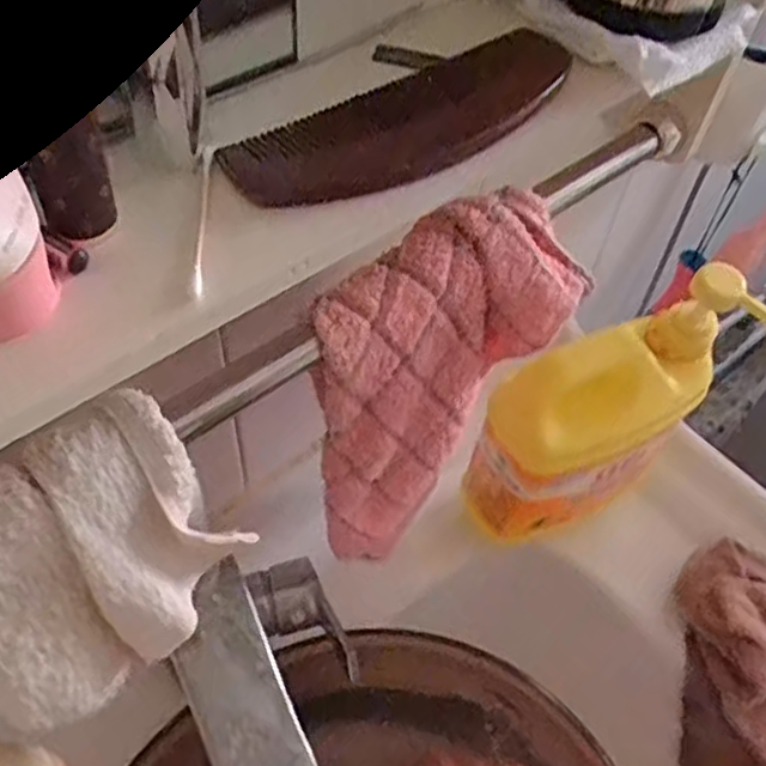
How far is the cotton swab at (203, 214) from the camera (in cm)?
27.4
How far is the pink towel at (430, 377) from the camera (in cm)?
42.9
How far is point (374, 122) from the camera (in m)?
0.311
